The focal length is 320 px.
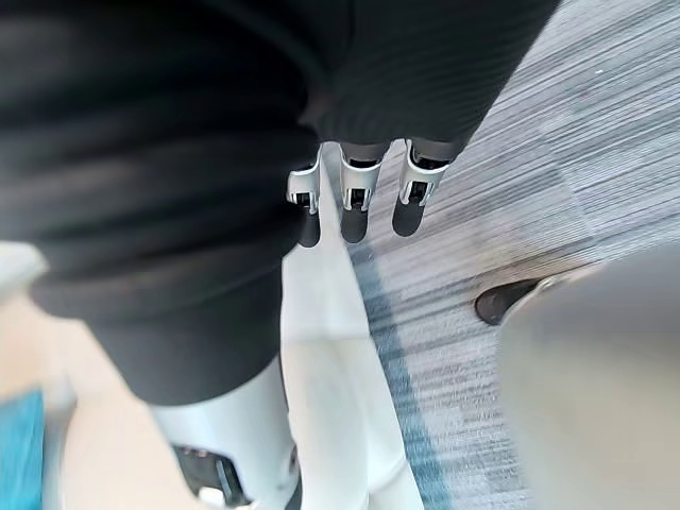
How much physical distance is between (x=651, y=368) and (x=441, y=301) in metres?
0.451

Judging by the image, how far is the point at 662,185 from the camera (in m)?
0.464

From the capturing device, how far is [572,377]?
15.8cm

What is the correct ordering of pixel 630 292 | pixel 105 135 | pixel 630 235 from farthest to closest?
pixel 630 235
pixel 630 292
pixel 105 135

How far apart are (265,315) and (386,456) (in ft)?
1.611

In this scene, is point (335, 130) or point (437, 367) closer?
point (335, 130)

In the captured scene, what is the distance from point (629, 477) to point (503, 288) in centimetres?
43.2

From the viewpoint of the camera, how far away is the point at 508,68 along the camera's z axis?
0.218 ft

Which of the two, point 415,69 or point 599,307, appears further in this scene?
point 599,307

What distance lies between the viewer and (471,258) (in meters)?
0.561

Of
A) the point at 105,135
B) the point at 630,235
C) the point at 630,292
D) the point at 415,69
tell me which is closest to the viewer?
the point at 105,135

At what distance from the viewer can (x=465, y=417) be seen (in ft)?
1.789

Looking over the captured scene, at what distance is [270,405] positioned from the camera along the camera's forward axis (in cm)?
7.7

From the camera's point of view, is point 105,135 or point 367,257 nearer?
point 105,135

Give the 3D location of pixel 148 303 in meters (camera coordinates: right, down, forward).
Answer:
(-0.030, 0.006, 0.051)

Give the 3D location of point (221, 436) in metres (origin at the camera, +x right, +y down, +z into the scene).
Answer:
(-0.025, 0.037, 0.071)

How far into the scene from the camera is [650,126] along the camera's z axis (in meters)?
0.474

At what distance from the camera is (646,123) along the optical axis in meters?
0.477

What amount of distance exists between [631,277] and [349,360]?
0.364 meters

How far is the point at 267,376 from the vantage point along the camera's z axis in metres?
0.073

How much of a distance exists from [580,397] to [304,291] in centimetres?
32.2

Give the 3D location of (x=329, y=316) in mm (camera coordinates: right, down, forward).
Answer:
(-5, 71, 467)

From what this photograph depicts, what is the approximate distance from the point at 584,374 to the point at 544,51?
0.621m
